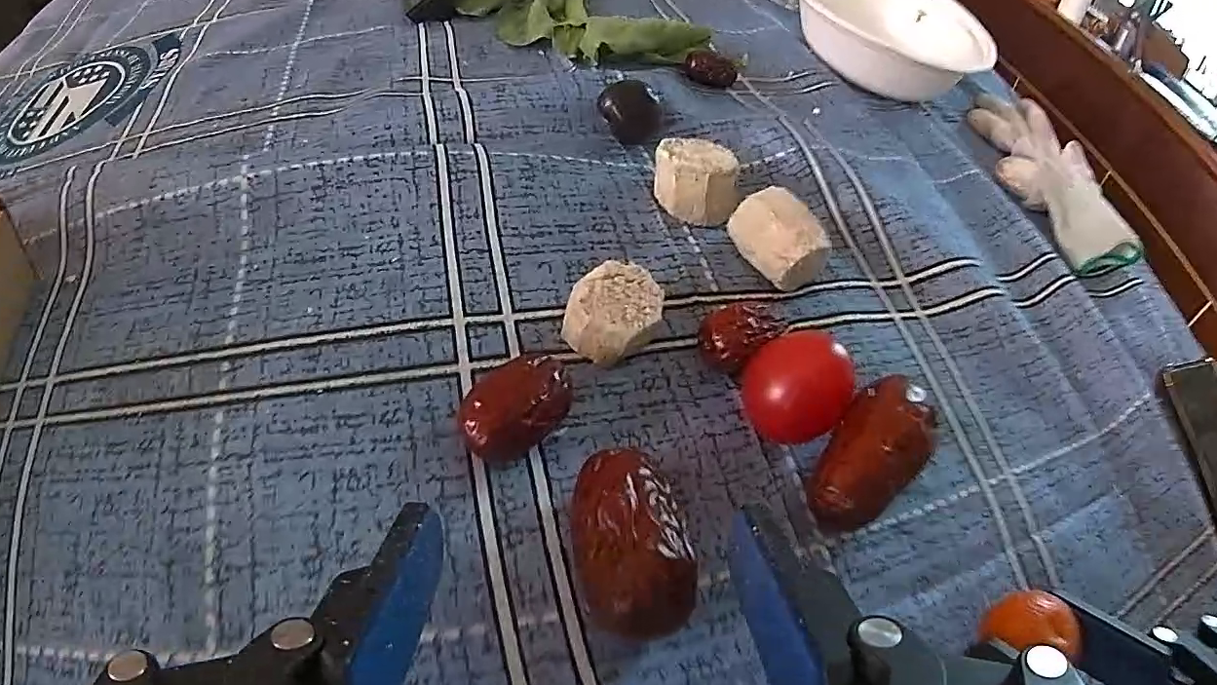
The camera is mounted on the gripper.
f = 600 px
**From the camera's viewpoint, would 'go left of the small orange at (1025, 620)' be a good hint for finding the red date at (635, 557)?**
Yes

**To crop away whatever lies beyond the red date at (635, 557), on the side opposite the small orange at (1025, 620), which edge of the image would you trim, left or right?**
Left

